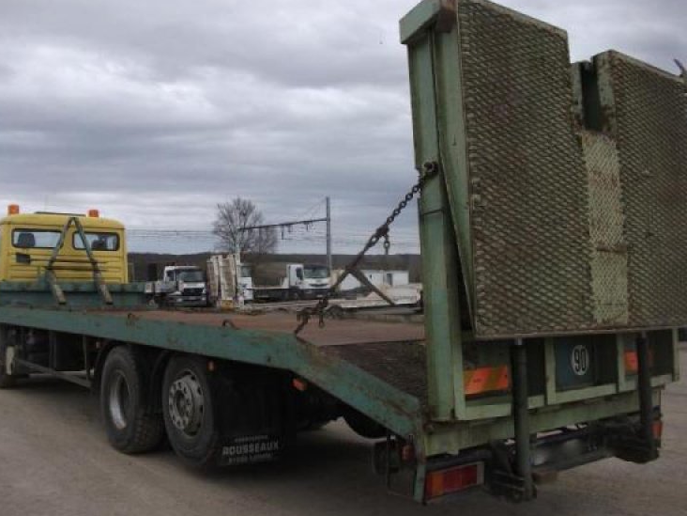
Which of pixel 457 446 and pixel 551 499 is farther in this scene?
pixel 551 499

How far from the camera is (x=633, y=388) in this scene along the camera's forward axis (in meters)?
4.66

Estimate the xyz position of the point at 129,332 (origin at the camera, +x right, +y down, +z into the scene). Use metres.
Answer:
(-1.93, 0.67, 6.27)

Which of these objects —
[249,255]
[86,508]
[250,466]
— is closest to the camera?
[86,508]

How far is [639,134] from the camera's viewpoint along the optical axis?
14.7ft

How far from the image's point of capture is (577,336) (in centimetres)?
426

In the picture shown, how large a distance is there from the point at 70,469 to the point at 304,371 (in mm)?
3117

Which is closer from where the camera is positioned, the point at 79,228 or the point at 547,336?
the point at 547,336

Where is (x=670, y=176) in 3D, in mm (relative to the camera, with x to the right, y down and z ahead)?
(2181, -544, 4657)

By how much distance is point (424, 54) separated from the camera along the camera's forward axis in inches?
147

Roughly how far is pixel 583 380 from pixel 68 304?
753 cm

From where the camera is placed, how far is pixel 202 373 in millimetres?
5374

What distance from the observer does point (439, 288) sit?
3582 millimetres

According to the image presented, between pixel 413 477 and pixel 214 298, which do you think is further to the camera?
pixel 214 298

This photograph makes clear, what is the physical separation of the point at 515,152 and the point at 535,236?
0.47 m

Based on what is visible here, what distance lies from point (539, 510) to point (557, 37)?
10.5ft

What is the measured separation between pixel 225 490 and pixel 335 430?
2.47 m

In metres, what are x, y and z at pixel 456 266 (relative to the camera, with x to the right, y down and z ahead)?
(0.58, 0.04, 3.60)

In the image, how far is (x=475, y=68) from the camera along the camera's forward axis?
3623mm

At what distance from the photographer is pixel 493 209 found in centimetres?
362

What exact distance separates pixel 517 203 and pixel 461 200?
37cm

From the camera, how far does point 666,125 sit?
4.67m

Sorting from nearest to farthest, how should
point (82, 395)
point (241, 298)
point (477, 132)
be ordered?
1. point (477, 132)
2. point (82, 395)
3. point (241, 298)
